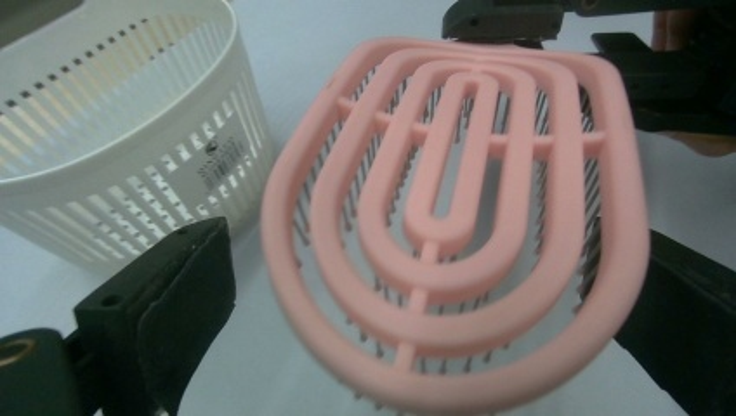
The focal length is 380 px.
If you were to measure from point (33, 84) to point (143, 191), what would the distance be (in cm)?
10.3

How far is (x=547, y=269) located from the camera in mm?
72

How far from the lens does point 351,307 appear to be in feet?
0.240

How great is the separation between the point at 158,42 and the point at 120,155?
0.444 ft

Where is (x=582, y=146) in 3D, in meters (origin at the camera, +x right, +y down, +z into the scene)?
(0.051, -0.015, 0.090)

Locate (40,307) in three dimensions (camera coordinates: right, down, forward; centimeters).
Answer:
(-19.0, 5.8, 21.6)

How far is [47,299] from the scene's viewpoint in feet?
0.720

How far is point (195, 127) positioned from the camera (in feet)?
0.569

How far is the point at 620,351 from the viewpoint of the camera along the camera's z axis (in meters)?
0.192

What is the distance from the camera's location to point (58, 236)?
171 mm

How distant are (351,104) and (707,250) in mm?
243

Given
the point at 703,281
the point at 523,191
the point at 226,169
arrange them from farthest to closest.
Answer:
the point at 226,169
the point at 523,191
the point at 703,281

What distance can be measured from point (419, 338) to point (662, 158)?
0.922 feet

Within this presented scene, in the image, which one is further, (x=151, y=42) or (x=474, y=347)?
(x=151, y=42)

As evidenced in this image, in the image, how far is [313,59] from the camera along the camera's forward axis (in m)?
0.342

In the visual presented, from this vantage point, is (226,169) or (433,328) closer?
(433,328)

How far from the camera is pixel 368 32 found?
36.3 centimetres
